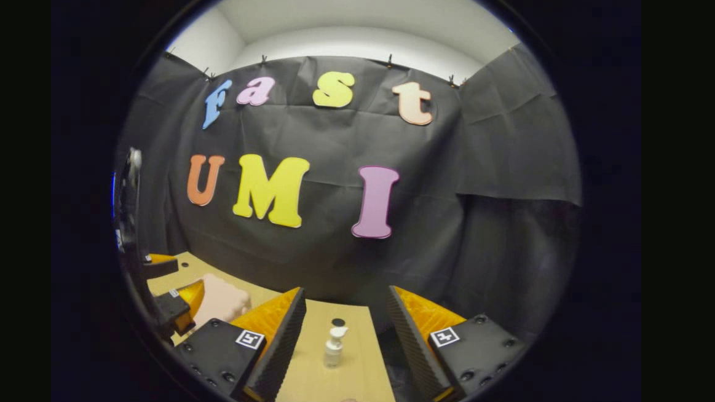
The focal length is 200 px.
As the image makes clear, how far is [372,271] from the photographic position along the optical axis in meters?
0.824

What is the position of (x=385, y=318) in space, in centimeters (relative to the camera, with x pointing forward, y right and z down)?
(79.7, 14.6, 61.9)

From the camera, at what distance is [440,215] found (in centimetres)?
86.0

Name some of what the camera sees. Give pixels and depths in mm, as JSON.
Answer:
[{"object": "pump bottle", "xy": [334, 347], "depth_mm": 368}]

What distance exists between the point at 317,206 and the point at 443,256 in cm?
61.5

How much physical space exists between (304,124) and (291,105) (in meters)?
0.154

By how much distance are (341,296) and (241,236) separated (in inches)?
22.00

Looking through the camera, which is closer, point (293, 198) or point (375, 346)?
point (375, 346)

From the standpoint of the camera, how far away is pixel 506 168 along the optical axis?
2.147 feet

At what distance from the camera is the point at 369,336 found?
1.990ft

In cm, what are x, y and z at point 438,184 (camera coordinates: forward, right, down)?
(87.2, 37.1, -9.1)

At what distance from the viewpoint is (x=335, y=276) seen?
819 millimetres

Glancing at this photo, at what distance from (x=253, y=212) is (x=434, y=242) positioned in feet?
2.700

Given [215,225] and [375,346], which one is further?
[215,225]

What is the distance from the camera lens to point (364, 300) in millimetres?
817

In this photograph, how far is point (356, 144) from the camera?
0.835 meters

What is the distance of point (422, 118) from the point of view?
0.866 metres
